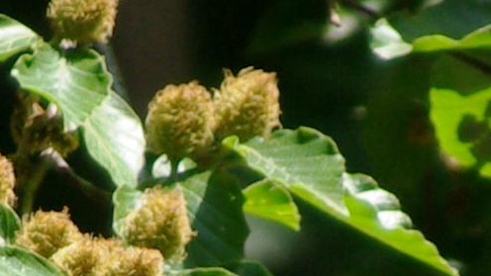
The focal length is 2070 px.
Query: Give me the range from the camera to the immature beech nut at pixel (180, 121). (Unit: meters) Tell me briefly.
Result: 0.616 metres, roughly.
Query: quick check: the point at (61, 74) or the point at (469, 84) closer to cam? Answer in a sentence.
Result: That would be the point at (61, 74).
Query: How far is the point at (262, 94) from where the picture was taken in meters? Answer in a sentence.
Result: The point at (262, 94) sits about 0.623 metres away.
Query: How far from the camera would you say the point at (82, 64) is in meters? Answer in a sentence.
Result: I'd estimate 0.618 metres.
Query: how far apart the immature beech nut at pixel (180, 121) and the point at (82, 64)
(Unit: meters) Answer in a sentence.
Result: I get 0.034 metres.
Query: How far would I have to move to get from the point at (469, 84) to the point at (262, 94) in a straight line in meters? Tell me briefly.
Result: 0.125 metres or so.
